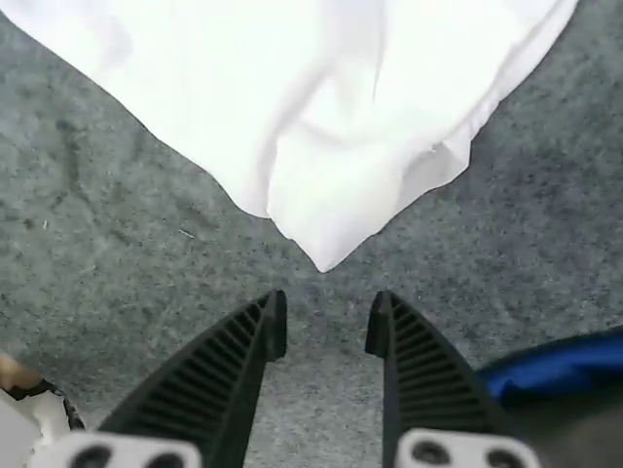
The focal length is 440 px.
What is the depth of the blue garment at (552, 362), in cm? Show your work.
Actual size ≈ 2.3 cm
Edges: (548, 343), (559, 394)
Apparent size = √((559 − 548)² + (394 − 343)²) = 52 px
Distance = focal length × actual size / apparent size = 440 × 2.3 / 52 = 19.5 cm
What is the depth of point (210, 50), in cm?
16.0
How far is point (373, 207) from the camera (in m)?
0.184
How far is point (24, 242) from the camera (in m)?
0.202
